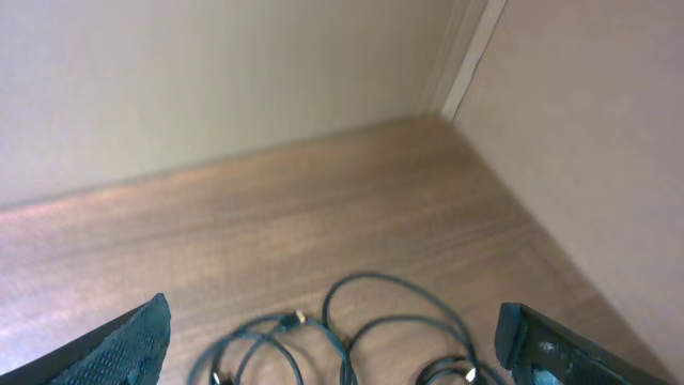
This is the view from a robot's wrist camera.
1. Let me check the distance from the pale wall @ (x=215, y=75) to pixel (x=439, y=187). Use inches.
14.4 inches
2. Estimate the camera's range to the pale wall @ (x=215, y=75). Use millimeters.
434 millimeters
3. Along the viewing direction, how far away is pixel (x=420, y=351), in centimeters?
39.5 centimeters
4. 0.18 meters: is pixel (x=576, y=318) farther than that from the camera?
yes
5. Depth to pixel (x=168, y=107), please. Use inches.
17.3 inches
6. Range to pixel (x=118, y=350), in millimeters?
73 millimeters
